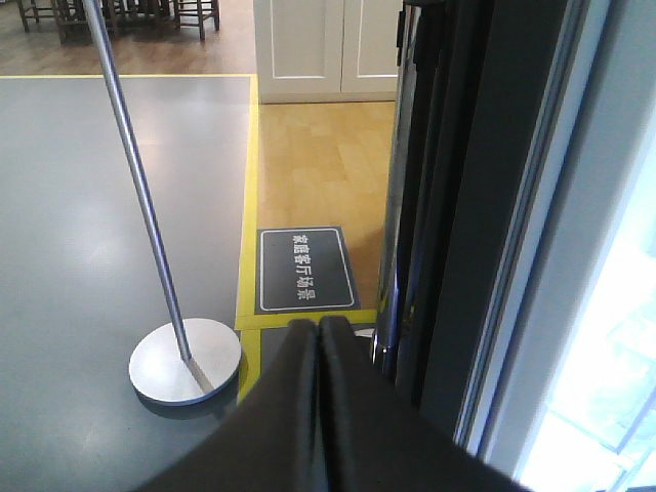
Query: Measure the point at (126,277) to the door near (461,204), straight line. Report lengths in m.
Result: 1.51
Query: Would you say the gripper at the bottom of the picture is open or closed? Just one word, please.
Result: Closed
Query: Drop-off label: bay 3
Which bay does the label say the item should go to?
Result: The label says it should go to bay 3.
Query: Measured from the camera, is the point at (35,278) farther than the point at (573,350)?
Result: yes
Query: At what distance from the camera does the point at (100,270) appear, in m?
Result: 1.67
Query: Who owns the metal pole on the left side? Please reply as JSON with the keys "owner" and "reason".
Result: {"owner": null, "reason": "The photo doesn't show who owns the pole, so I can't tell."}
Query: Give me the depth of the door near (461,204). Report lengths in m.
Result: 0.31
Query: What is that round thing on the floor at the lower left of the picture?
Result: It is a flat, white, round base with a slanting metal pole rising from it.
